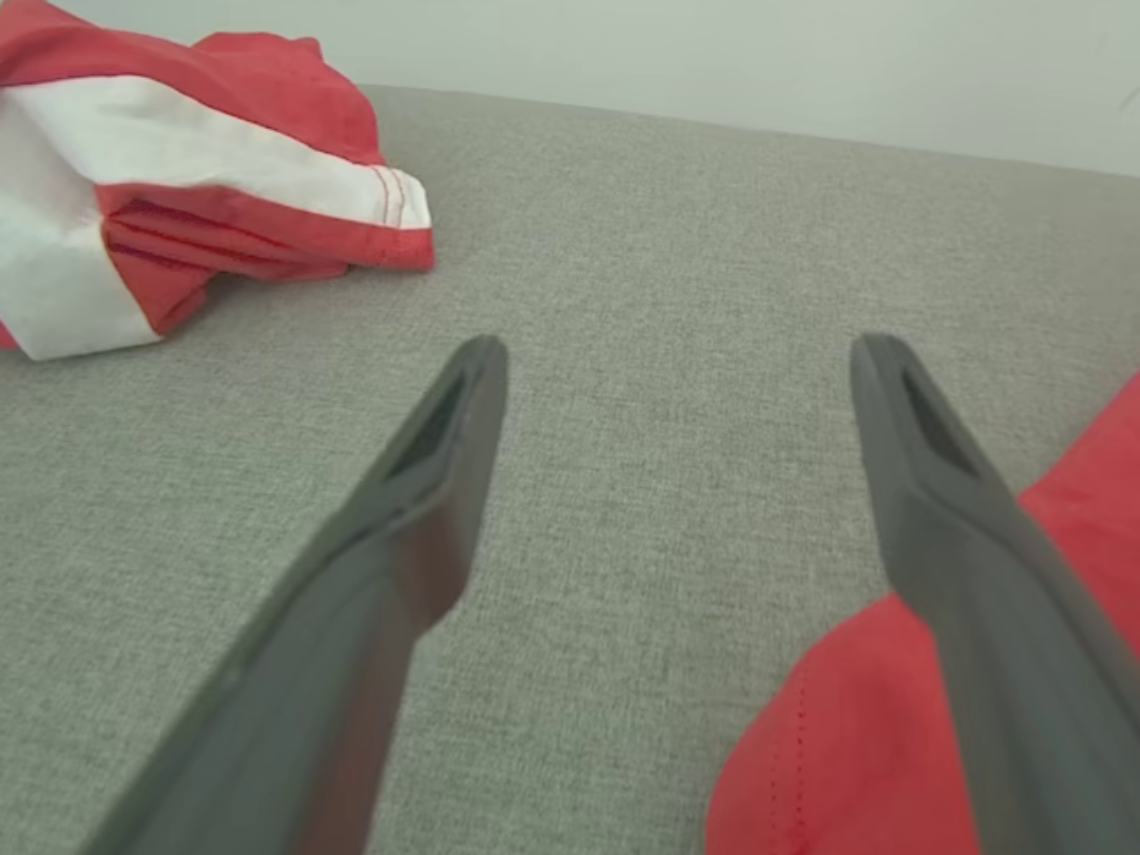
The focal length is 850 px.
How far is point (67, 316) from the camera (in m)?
0.244
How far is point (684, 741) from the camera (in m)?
0.183
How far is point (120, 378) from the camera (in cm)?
25.6
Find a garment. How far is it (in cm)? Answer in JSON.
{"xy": [154, 164], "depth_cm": 24.2}
